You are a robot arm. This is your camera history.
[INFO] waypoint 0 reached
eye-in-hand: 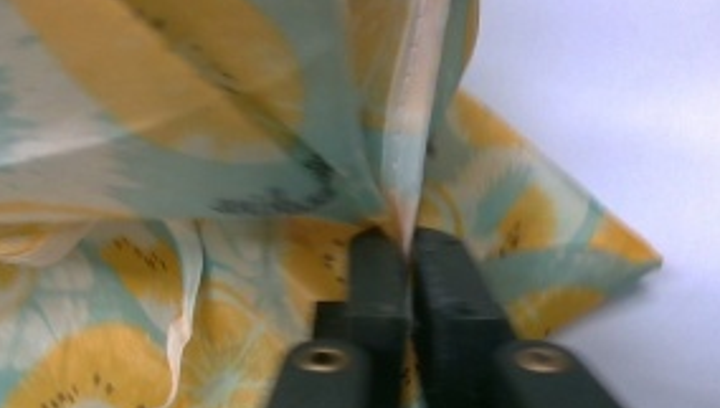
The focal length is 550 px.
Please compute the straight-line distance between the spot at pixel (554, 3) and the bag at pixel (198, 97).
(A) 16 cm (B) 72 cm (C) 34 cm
(A) 16 cm
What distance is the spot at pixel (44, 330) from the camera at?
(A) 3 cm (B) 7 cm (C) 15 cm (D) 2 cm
(C) 15 cm
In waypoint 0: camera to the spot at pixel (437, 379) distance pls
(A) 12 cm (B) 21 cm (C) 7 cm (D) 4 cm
(C) 7 cm
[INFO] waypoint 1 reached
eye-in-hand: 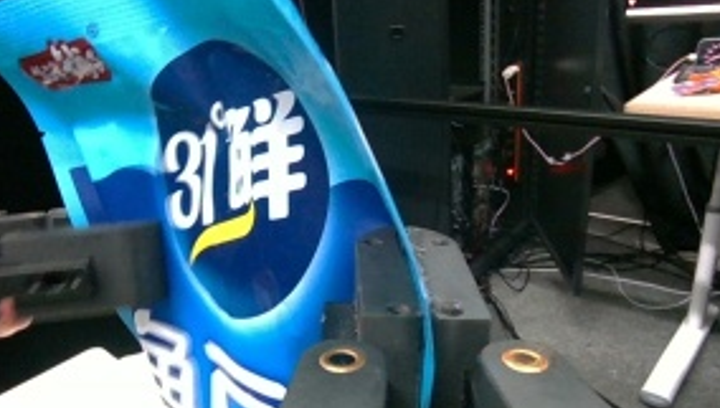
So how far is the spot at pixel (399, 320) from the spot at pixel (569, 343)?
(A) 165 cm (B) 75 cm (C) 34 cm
(A) 165 cm
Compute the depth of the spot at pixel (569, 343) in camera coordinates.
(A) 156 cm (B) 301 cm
(A) 156 cm
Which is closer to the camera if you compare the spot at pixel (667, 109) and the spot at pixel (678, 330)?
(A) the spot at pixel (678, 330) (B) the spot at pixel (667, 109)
(B) the spot at pixel (667, 109)
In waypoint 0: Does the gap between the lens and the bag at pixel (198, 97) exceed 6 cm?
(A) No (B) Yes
(B) Yes
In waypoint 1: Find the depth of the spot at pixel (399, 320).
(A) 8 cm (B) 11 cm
(A) 8 cm
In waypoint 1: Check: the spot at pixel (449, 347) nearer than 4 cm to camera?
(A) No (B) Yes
(A) No
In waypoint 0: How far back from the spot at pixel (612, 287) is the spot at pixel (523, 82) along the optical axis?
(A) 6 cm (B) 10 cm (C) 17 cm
(A) 6 cm
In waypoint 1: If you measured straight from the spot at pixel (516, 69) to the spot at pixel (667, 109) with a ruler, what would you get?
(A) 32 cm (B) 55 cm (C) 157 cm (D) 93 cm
(D) 93 cm
